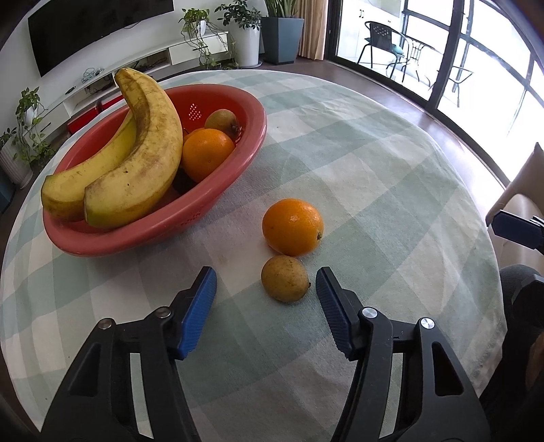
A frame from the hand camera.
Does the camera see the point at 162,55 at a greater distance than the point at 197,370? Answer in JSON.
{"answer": true}
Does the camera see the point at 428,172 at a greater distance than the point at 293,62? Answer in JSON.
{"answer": false}
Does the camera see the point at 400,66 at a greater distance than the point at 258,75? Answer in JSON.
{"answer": true}
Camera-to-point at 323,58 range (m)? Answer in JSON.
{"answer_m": 1.96}
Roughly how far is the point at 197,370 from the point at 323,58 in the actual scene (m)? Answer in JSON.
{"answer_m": 2.88}
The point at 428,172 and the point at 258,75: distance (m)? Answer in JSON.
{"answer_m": 0.33}
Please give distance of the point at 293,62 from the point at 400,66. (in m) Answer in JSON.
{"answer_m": 1.29}
